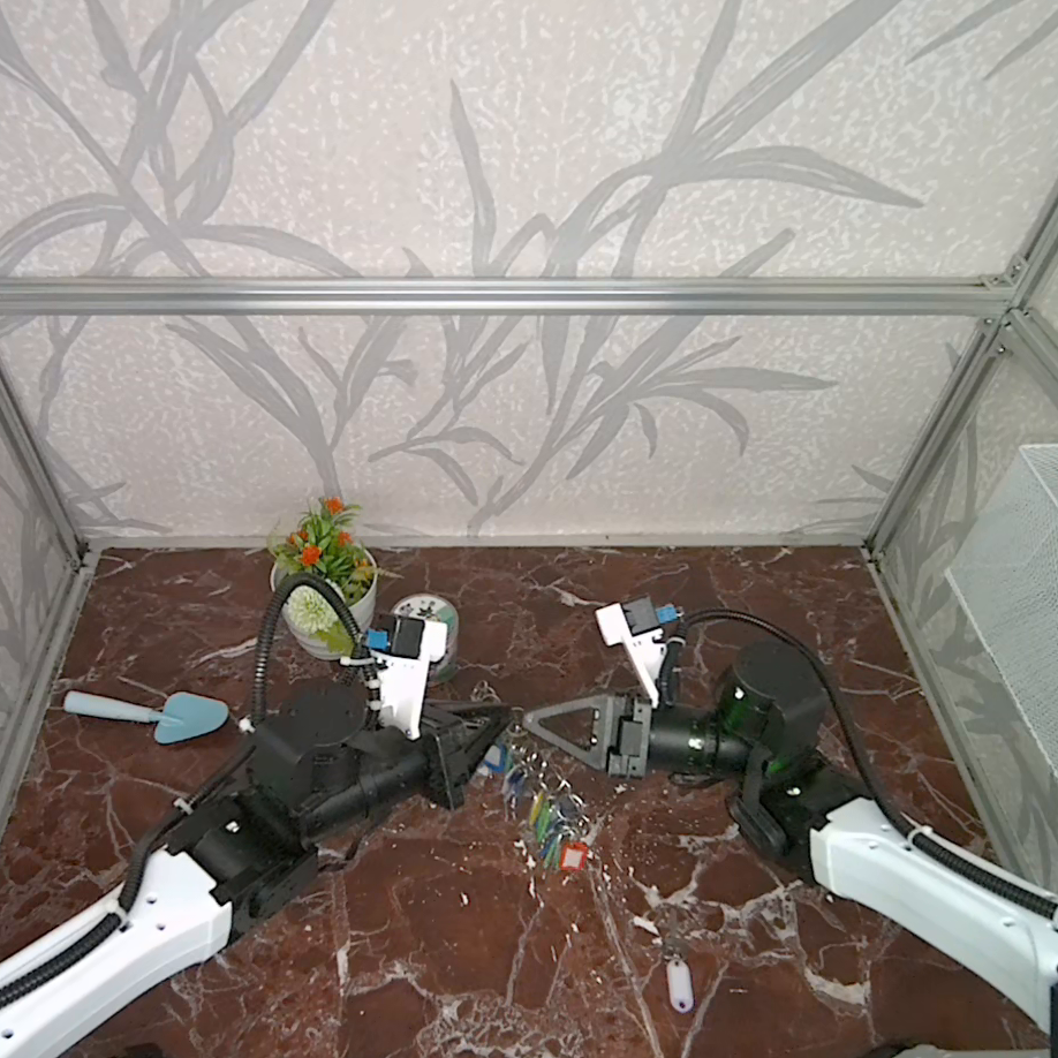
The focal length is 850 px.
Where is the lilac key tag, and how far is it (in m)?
(680, 983), 0.849 m
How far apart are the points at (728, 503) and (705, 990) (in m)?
0.691
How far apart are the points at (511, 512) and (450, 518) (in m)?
0.090
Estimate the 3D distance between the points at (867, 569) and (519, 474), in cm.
52.7
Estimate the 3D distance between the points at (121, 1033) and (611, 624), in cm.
60.8
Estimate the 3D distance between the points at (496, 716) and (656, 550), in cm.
62.8
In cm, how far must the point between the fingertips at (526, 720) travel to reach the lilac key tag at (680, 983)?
34.8
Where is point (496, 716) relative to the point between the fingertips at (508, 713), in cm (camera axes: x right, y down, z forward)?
-1.2, 0.0, -1.3
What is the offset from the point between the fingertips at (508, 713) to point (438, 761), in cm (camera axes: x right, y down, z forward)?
-5.9, 2.5, -8.6
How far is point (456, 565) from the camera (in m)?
1.220
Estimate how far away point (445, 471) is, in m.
1.199
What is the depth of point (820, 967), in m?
0.859
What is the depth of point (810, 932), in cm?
88.0
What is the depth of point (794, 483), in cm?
121.8
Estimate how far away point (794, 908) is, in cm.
89.5
